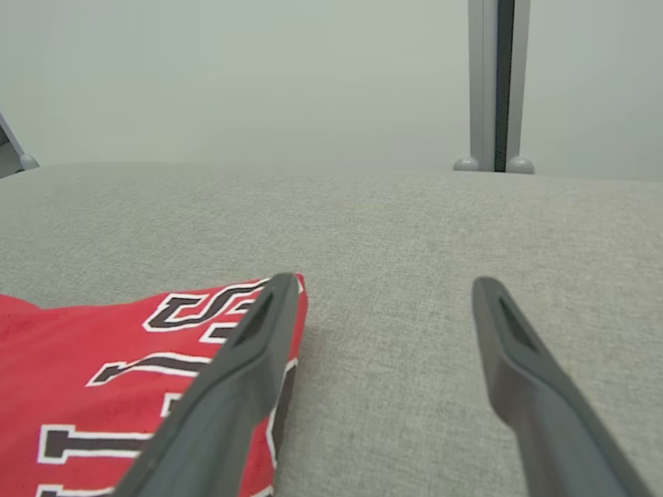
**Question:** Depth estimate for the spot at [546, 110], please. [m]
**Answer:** Depth: 0.583 m.

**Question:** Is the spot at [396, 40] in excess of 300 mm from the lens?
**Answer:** yes

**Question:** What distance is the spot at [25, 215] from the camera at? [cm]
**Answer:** The depth is 45.1 cm.

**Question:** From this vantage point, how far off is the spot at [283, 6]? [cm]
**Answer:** 64.3 cm, roughly.

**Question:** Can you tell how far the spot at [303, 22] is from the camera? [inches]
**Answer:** Close to 25.4 in.

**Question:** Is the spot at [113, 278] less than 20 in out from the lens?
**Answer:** yes

